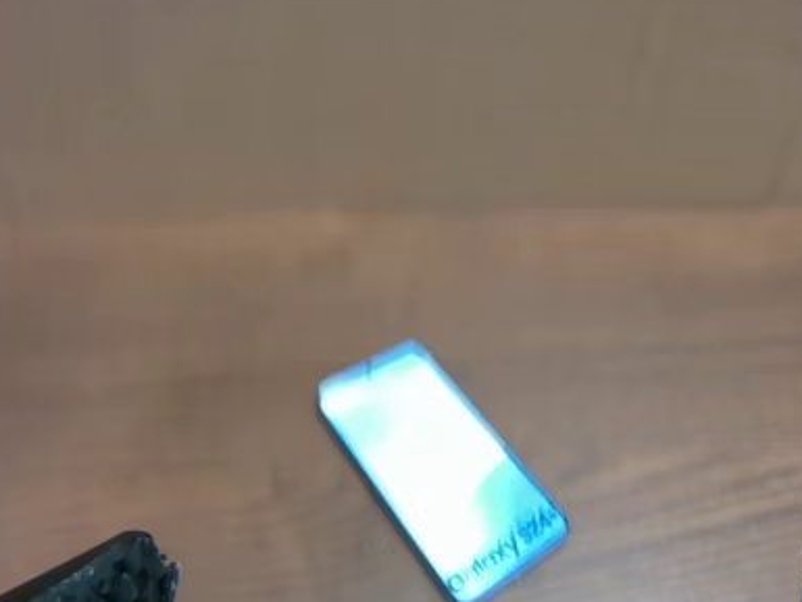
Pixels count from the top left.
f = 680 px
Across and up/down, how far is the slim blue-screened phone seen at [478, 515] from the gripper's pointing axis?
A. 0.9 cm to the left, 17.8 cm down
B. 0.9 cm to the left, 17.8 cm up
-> A
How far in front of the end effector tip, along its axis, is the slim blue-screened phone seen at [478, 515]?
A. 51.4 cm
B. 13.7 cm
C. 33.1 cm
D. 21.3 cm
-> D
